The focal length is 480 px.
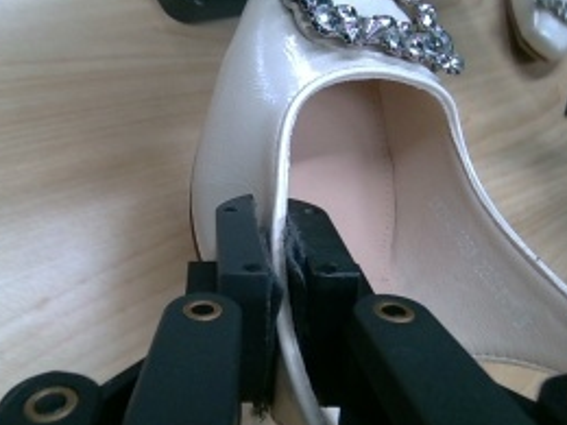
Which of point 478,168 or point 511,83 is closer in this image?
point 478,168

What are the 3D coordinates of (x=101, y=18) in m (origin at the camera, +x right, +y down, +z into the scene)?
(-0.084, -0.089, 0.211)

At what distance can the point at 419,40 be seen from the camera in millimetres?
152

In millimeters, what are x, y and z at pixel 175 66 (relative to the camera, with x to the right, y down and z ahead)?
(-52, -69, 222)

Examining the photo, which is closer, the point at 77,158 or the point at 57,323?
the point at 57,323

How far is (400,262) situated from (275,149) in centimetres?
8.8

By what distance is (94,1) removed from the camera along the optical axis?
0.214 m

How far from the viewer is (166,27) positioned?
230 millimetres

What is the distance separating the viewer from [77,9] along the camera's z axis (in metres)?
0.207

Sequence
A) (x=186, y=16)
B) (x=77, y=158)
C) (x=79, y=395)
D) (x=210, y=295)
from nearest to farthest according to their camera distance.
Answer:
(x=79, y=395), (x=210, y=295), (x=77, y=158), (x=186, y=16)

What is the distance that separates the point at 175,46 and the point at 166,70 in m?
0.017

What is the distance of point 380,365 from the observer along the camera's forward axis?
0.219 ft

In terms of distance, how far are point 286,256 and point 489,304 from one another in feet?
0.284

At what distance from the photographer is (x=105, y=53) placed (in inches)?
8.07

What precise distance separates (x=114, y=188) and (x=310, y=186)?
76mm

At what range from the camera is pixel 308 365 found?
87mm

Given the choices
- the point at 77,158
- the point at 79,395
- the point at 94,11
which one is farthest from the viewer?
the point at 94,11

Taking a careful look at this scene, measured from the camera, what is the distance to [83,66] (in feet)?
0.644

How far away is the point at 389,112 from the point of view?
17.7cm

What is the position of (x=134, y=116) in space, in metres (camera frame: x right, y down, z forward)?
(-0.065, -0.041, 0.199)

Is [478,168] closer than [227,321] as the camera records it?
No

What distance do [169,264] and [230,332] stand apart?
4.60 inches
